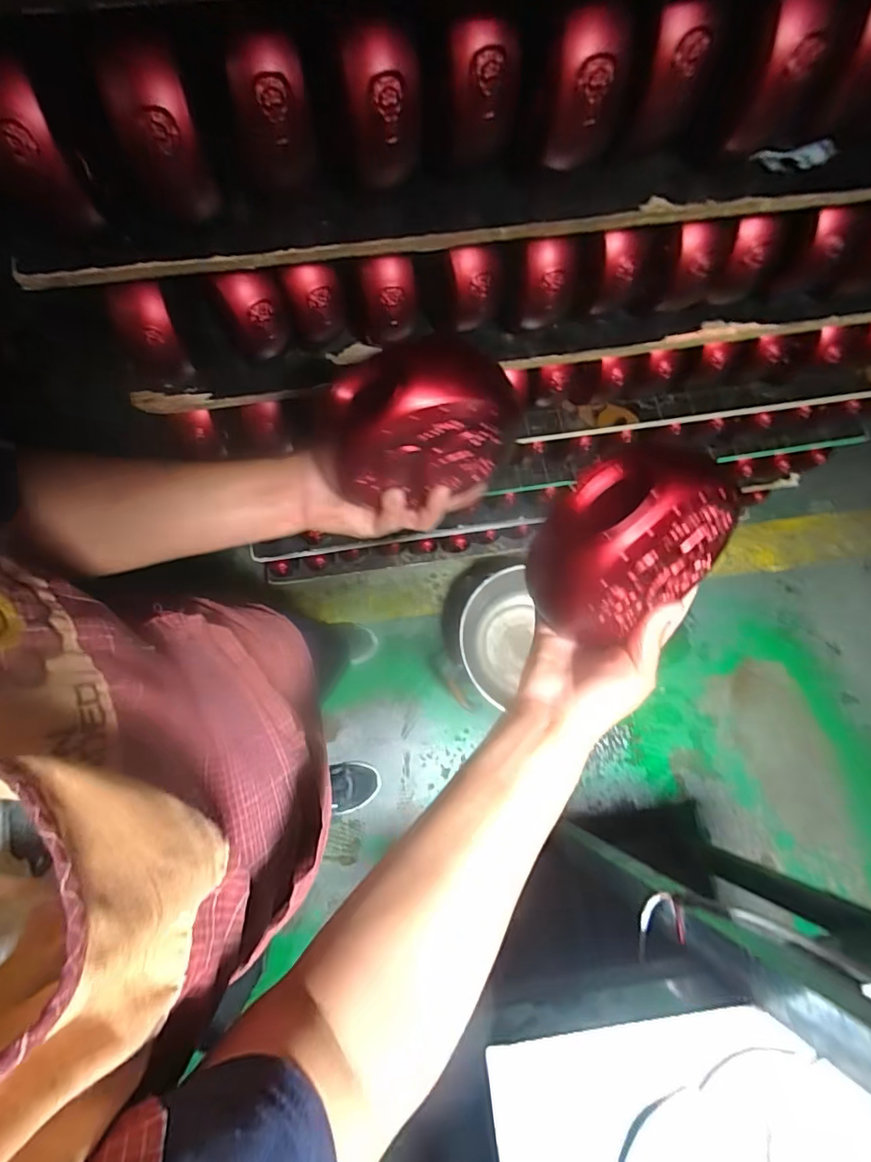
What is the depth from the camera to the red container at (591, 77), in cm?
39.6
